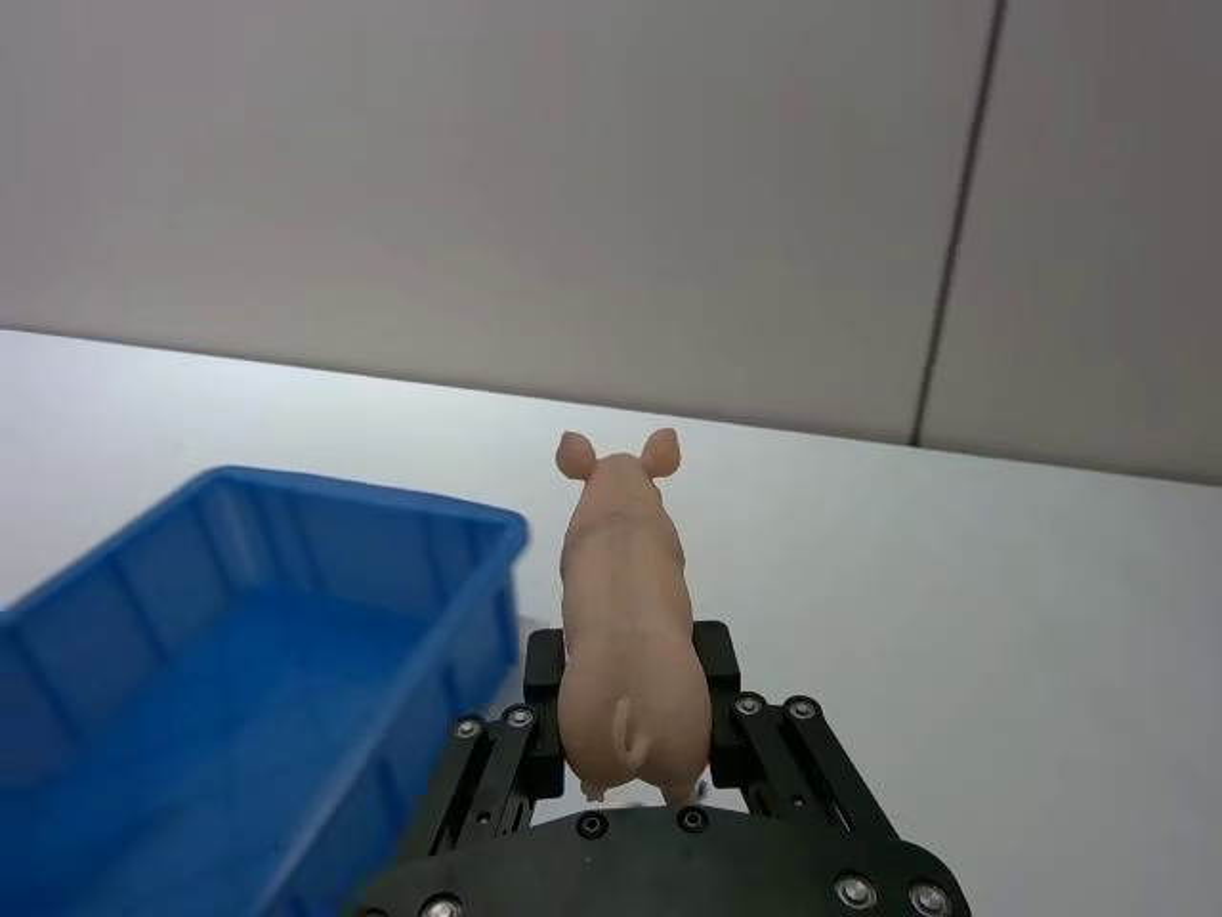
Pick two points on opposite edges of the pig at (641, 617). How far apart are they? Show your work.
Physical size ≈ 2.7 cm
Edge pixels: (564, 621), (692, 616)
Size in the image = √((692 − 564)² + (621 − 616)²) = 128 px
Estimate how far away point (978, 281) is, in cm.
44.4
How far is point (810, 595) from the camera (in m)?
0.388
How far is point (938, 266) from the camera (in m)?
0.447
